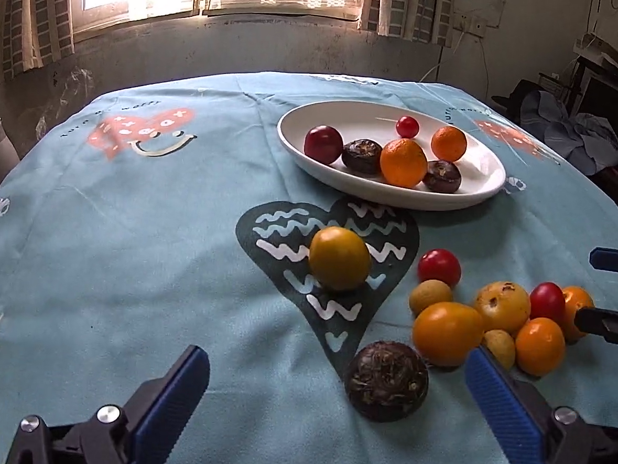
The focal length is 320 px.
Question: To slide the yellow citrus fruit near column 340, row 257 toward the cherry tomato near column 439, row 265, which way should I push it, left or right, from the camera's view?
Answer: Right

Question: If this image loads line by line from the top down, which of the cherry tomato near column 439, row 265 or the dark brown wrinkled fruit near column 387, row 378 appears on screen first?
Answer: The cherry tomato

Question: Would moving the gripper leftward in the image take it from the yellow citrus fruit near column 340, row 257 toward the cherry tomato near column 439, row 265?
Answer: No

